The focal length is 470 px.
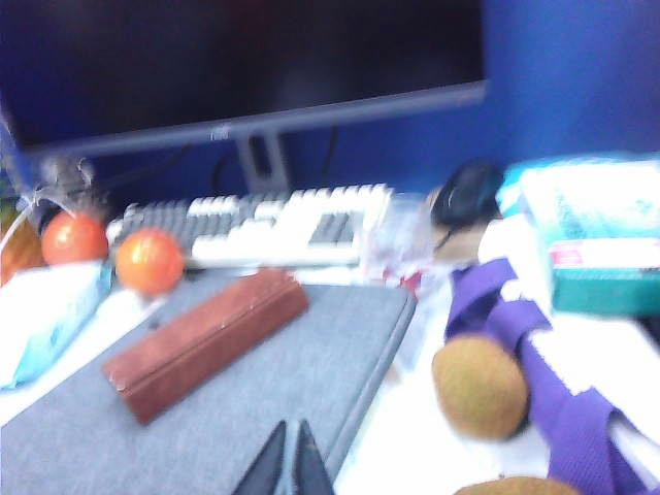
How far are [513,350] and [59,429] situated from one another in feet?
1.109

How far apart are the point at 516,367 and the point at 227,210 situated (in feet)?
1.624

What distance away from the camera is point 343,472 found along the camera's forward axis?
0.288 m

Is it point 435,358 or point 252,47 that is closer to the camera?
point 435,358

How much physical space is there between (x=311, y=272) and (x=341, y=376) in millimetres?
230

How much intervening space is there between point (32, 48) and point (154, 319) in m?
0.379

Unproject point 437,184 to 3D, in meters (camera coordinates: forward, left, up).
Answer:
(0.657, -0.143, 0.087)

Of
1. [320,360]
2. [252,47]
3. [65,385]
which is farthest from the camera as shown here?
[252,47]

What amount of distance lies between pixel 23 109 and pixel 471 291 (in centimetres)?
61.6

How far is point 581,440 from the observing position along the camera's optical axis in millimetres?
236

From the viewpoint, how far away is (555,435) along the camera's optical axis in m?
0.253

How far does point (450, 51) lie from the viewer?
46.4 cm

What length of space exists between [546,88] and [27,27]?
2.069 feet

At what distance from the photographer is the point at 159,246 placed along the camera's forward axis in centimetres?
56.1

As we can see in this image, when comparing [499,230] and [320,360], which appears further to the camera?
[499,230]

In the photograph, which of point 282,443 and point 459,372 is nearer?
point 282,443

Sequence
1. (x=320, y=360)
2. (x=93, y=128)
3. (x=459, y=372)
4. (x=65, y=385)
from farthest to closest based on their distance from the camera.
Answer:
1. (x=93, y=128)
2. (x=65, y=385)
3. (x=320, y=360)
4. (x=459, y=372)

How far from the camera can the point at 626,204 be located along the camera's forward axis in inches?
13.61

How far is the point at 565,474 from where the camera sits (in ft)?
0.780

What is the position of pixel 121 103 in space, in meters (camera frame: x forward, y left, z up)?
(0.580, 0.264, 0.175)

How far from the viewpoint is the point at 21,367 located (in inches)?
17.48

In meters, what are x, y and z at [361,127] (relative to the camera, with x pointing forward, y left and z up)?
(0.644, -0.035, 0.163)

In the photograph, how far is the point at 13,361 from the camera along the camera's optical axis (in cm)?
44.2
